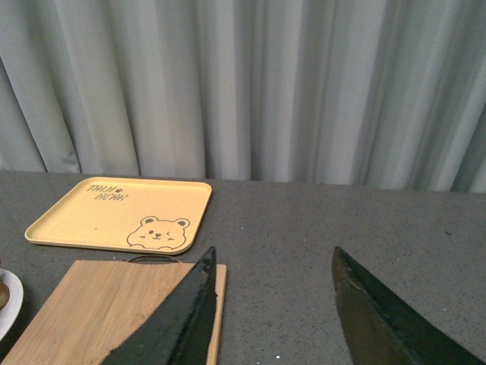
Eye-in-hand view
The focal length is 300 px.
Question: tcp to the plate located at (11, 309) along the approach axis, how far
Answer: approx. 178 mm

Question: What's the left-right separation from the fingertips to the plate located at (11, 309)?
Answer: left 308 mm

Question: Along the gripper frame's vertical axis, how far is the plate located at (11, 309) from where the gripper points?
Answer: down 262 mm

